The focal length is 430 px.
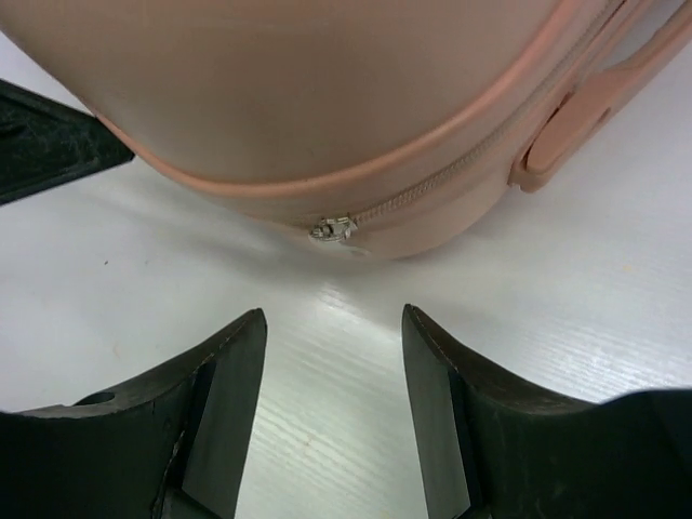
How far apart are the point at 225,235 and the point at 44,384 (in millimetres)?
165

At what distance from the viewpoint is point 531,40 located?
10.7 centimetres

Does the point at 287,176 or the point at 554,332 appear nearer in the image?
the point at 287,176

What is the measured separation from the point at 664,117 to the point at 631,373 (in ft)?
0.45

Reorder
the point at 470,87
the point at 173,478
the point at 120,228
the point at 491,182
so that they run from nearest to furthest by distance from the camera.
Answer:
the point at 173,478 → the point at 470,87 → the point at 491,182 → the point at 120,228

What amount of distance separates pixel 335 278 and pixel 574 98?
151 millimetres

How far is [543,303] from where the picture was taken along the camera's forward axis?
0.720 feet

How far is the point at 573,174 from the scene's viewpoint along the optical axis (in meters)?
0.23

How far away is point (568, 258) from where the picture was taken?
0.729ft

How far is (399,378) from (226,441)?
0.14 m

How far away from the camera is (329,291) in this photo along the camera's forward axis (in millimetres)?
256

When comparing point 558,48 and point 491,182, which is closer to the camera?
point 558,48

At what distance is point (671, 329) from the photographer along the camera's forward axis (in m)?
0.20

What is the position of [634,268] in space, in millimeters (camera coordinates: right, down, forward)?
(140, 3, 212)

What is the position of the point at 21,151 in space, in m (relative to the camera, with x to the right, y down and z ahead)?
(-0.120, -0.040, 0.154)

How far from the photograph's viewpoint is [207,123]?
0.10 metres

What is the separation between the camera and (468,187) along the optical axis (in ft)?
0.51

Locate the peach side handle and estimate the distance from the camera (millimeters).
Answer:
[589, 120], 165 millimeters
